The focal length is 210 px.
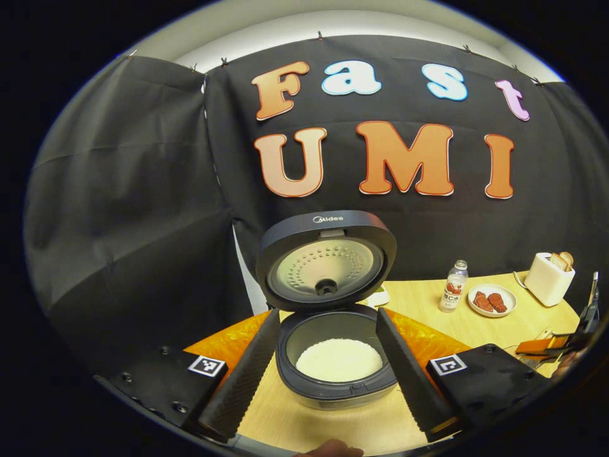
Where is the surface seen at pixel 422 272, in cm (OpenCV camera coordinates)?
(50.0, 21.4, 73.9)

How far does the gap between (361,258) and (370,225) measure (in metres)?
0.089

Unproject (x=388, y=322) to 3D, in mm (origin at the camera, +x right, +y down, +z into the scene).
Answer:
(56, 73, 116)

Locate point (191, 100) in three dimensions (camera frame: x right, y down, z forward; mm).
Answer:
(-625, -765, 747)

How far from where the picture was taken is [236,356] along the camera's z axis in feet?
0.272

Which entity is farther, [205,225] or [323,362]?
[205,225]

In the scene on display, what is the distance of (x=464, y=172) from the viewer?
56.3 cm

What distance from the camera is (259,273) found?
31.2cm

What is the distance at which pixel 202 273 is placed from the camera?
82.2cm

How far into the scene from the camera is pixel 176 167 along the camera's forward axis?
2.339 ft

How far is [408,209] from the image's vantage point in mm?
692

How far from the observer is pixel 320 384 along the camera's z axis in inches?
8.62

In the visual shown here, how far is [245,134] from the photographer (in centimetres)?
85.2

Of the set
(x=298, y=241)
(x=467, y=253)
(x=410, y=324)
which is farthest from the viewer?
(x=467, y=253)

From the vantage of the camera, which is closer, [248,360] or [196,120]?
[248,360]

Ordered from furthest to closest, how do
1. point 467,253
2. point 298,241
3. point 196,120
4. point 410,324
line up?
point 196,120 → point 467,253 → point 298,241 → point 410,324

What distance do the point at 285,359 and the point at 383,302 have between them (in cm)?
42.9

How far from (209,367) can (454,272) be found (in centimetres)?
61.3

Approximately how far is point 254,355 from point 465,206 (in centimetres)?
84.2

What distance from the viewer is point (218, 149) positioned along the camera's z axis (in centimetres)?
91.1

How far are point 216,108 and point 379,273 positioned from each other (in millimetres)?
1131

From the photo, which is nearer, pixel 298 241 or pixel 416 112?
pixel 298 241

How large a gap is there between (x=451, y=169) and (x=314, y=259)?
66.5 centimetres
